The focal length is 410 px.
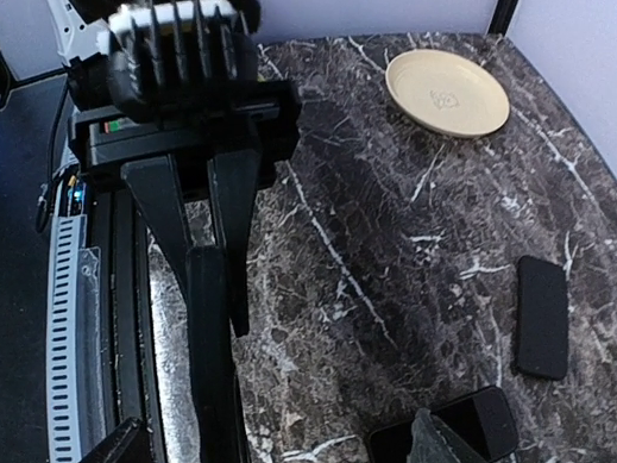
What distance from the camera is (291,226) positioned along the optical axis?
0.464 metres

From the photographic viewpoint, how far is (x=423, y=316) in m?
0.416

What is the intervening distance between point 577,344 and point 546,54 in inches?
22.28

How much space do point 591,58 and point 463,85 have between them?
10.15 inches

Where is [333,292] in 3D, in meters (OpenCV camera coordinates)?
(0.026, 0.064, 0.426)

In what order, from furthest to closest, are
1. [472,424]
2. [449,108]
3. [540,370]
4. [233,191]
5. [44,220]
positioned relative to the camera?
[449,108] → [44,220] → [540,370] → [472,424] → [233,191]

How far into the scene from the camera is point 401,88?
0.585 m

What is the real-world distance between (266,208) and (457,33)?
1.818 ft

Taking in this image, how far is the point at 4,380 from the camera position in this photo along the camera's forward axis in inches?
13.42

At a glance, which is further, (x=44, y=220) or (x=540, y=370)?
(x=44, y=220)

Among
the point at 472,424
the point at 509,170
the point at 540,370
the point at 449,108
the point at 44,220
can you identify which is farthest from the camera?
the point at 449,108

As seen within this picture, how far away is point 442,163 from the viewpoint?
526 mm

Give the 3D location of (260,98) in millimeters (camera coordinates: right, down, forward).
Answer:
(-20, -57, 168)

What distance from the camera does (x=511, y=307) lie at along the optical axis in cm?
42.4

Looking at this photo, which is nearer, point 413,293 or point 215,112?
point 215,112

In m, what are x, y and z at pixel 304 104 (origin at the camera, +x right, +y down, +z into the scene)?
(-0.004, -0.184, 0.572)

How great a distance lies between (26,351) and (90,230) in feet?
0.545

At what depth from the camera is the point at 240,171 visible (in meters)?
0.158

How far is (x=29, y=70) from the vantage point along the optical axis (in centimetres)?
59.1

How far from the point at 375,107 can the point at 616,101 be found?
1.390 feet

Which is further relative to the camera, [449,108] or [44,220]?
[449,108]

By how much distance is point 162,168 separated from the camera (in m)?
0.149

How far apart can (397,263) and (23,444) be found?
1.491ft
